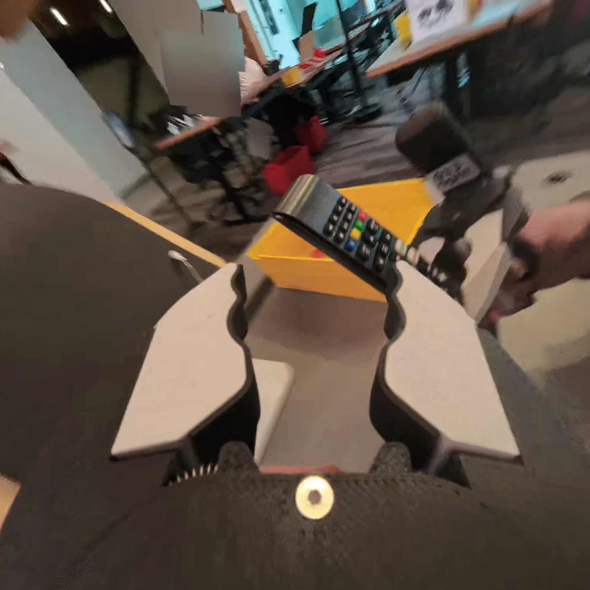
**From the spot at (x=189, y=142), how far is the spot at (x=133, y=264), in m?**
2.6 meters

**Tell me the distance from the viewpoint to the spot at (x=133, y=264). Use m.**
0.4 meters

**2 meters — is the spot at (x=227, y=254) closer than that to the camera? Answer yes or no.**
no

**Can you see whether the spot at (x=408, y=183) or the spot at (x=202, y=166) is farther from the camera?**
the spot at (x=202, y=166)

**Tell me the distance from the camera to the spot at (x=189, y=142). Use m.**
2.6 meters

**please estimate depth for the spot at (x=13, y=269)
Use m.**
0.4 meters

